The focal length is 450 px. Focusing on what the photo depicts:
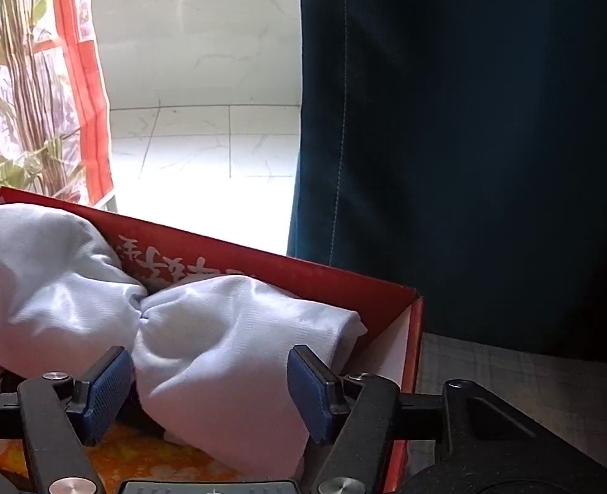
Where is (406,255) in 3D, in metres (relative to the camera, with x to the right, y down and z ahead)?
(0.089, 0.007, 0.387)

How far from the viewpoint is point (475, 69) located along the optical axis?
27.0 cm

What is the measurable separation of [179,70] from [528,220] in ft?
5.916

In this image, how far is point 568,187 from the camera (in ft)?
0.933

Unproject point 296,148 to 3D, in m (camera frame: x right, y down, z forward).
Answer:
(-0.020, -0.366, 1.685)

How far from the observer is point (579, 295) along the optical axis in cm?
34.7

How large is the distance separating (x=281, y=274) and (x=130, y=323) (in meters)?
0.090

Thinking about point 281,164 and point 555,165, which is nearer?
point 555,165

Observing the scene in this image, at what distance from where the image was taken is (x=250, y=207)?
54.20 inches

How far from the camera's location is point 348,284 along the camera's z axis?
0.259m

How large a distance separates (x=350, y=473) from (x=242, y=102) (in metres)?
2.016

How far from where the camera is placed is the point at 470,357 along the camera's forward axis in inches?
15.50

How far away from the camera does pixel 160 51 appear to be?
1.750m

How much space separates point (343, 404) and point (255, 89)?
196.7 centimetres

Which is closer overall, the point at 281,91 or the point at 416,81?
the point at 416,81

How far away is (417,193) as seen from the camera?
1.149 ft

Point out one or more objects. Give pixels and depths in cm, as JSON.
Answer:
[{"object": "plant", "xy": [15, 33], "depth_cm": 59.2}]

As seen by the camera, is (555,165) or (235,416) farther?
(555,165)
